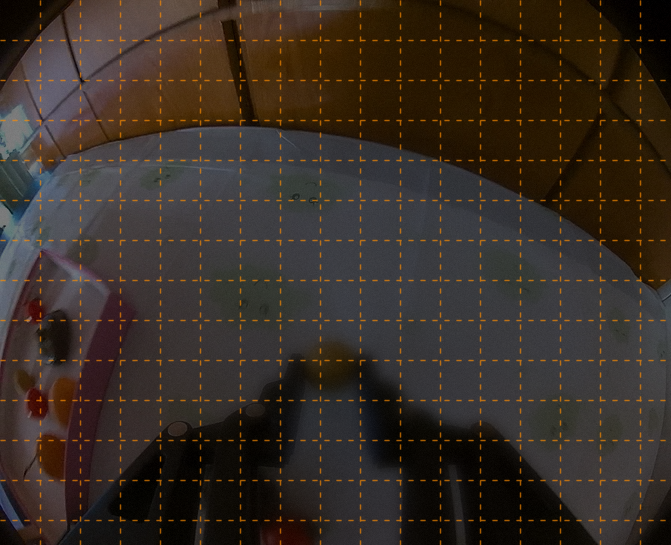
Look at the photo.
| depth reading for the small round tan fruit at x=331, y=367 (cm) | 11 |
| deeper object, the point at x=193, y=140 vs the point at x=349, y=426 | point at x=193, y=140 |
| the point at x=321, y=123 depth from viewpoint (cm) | 24 |
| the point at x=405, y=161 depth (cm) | 21 |
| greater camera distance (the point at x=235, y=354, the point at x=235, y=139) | point at x=235, y=139 |
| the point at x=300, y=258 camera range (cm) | 17 |
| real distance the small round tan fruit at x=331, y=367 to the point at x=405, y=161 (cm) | 20 |
